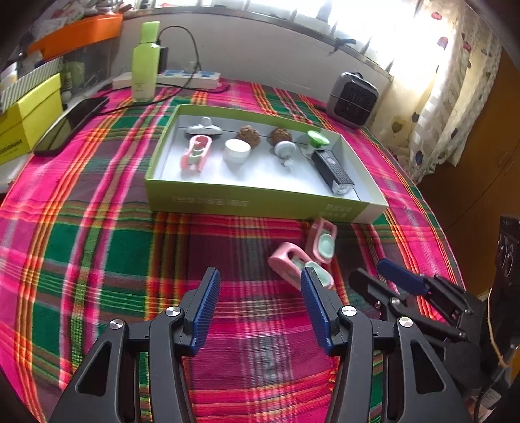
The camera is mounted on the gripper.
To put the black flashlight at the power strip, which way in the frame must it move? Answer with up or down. up
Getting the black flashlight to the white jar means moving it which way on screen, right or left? left
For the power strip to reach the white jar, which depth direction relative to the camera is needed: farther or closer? closer
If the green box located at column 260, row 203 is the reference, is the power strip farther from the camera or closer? farther
